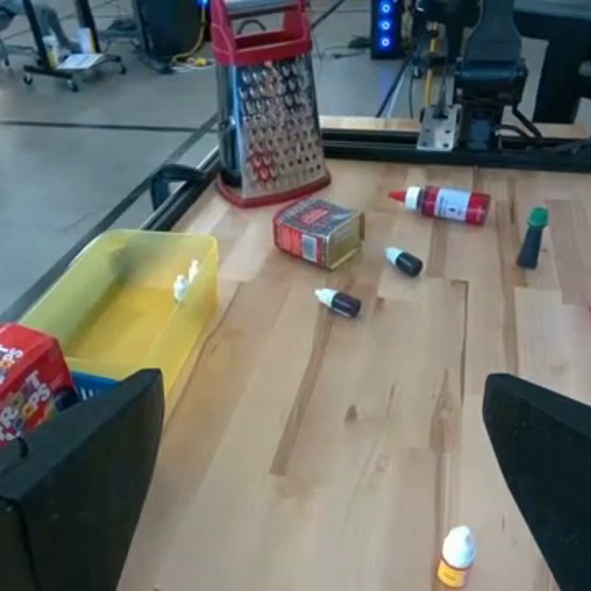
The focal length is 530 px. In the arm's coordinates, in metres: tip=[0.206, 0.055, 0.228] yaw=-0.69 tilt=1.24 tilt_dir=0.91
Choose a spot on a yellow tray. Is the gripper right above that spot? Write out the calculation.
Yellow tray: at (117, 320)
Spot straight below the gripper: below the picture
Error right in the picture: about -0.173 m
Error up in the picture: about 0.285 m
Picture right, in the arm's axes = (cos(yaw), sin(yaw)) = (cos(-0.69), sin(-0.69)) = (0.771, -0.637)
Picture up, in the arm's axes = (-sin(yaw), cos(yaw)) = (0.637, 0.771)
Move = error right * picture right + error up * picture up = -0.173 * (0.771, -0.637) + 0.285 * (0.637, 0.771) = (0.048, 0.330) m
Goal = tip + move = (0.206, 0.055) + (0.048, 0.330) = (0.254, 0.385) m
Length of the move = sqrt(0.048^2 + 0.330^2) = 0.333 m
Lined up (within 0.02 m)? 0.333 >= 0.02, so no
